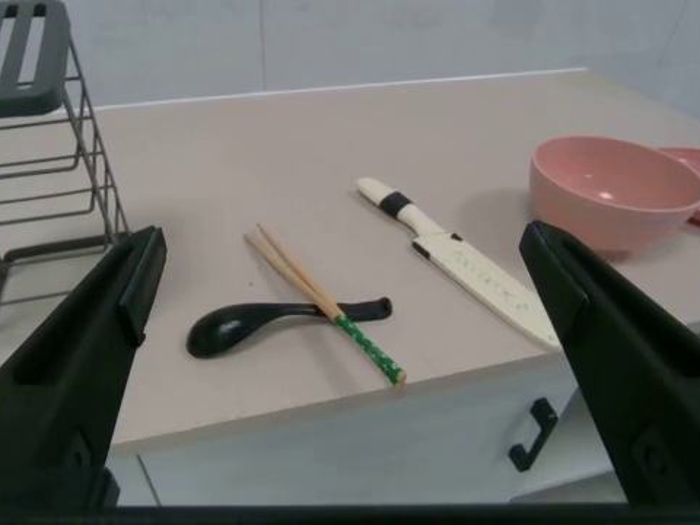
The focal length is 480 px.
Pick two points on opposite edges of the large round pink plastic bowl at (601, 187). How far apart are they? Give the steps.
Real size ≈ 14.4 cm
Edge pixels: (534, 154), (679, 226)
Size in the image = √((679 − 534)² + (226 − 154)²) = 162 px
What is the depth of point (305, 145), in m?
0.642
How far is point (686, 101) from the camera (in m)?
1.057
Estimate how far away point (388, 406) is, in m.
0.382
